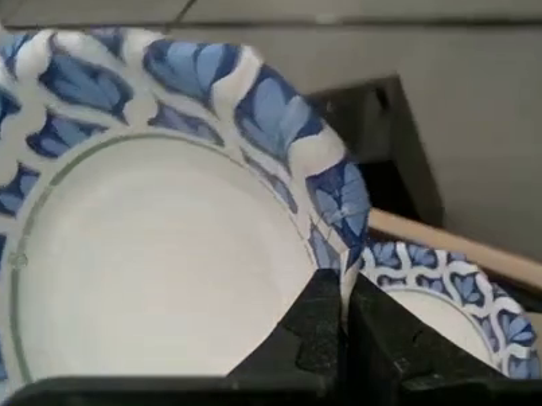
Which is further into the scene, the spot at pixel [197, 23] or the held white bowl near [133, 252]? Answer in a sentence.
Of the spot at pixel [197, 23] and the held white bowl near [133, 252], the one sitting further away is the spot at pixel [197, 23].
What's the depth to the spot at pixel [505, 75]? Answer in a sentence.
As far as I can tell, the spot at pixel [505, 75] is 1453 mm from the camera.
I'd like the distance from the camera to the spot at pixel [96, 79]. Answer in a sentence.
Measured from the camera, the spot at pixel [96, 79] is 146 mm away.
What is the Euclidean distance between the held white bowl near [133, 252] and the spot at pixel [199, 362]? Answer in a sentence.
Going straight from the held white bowl near [133, 252] to the spot at pixel [199, 362] covers 45 mm.
